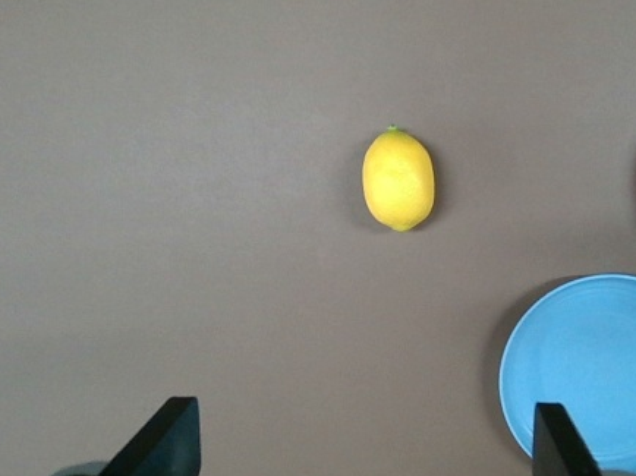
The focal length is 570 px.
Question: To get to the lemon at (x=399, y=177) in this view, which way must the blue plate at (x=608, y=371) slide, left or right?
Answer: left

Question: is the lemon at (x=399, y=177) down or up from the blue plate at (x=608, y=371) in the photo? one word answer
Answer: up

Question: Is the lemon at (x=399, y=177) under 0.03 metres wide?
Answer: No.

